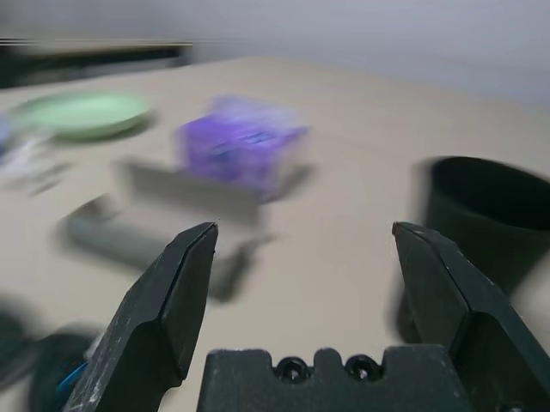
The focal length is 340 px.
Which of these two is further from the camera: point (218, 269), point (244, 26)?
point (244, 26)
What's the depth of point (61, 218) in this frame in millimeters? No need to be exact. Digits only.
317
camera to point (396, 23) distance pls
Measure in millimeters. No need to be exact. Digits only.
1034
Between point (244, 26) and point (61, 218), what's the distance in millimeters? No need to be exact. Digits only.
1221
